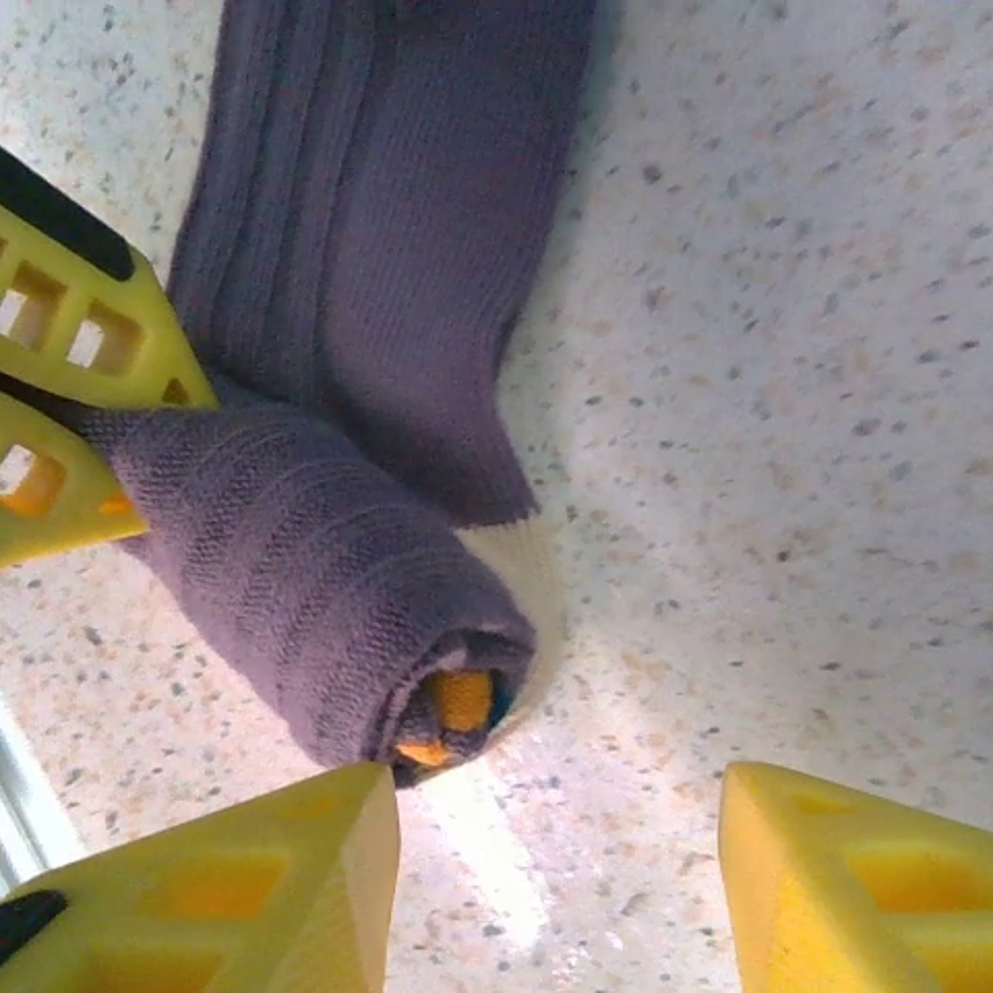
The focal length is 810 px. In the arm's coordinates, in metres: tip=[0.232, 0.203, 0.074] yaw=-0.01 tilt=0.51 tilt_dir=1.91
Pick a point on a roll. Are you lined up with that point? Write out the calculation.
Roll: pixel (307, 569)
Where the gripper would land: (622, 688)
Offset right in the image ~ -0.040 m
Offset up in the image ~ 0.026 m
Image right, in the arm's axes = (cos(yaw), sin(yaw)) = (cos(-0.01), sin(-0.01)) = (1.000, -0.010)
Image up, in the arm's axes = (-sin(yaw), cos(yaw)) = (0.010, 1.000)
Move = offset right * image right + offset up * image up = -0.040 * (1.000, -0.010) + 0.026 * (0.010, 1.000) = (-0.040, 0.026) m
Target = tip + move = (0.232, 0.203) + (-0.040, 0.026) = (0.192, 0.229) m
Distance to move = sqrt((-0.040)**2 + 0.026**2) = 0.048 m
Lined up (within 0.02 m)? 0.048 >= 0.02, so no
